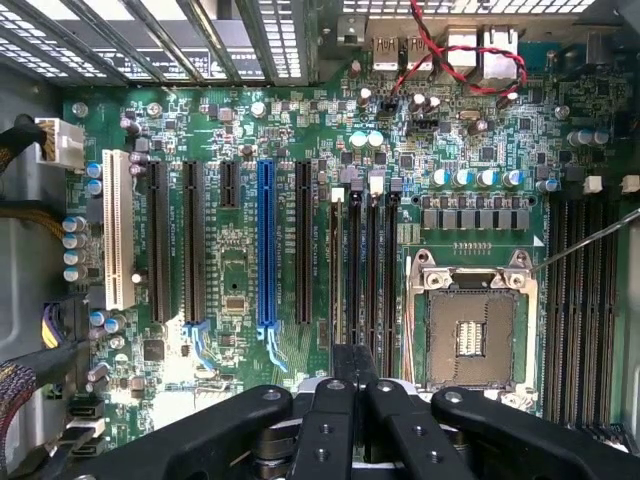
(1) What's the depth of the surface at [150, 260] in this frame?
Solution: 21.2 cm
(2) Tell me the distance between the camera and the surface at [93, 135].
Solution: 21.6 cm
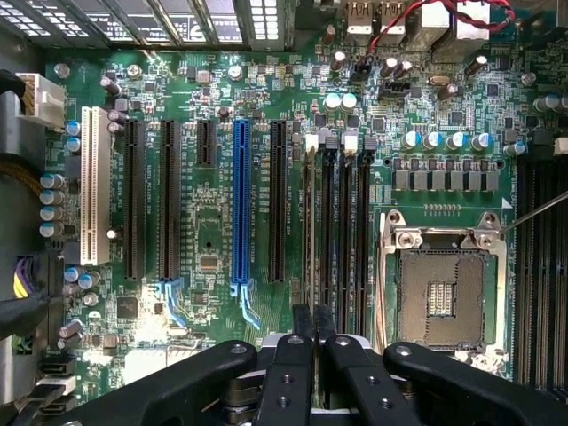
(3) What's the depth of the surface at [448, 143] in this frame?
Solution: 19.8 cm
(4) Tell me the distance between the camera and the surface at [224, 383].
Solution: 9.5 cm
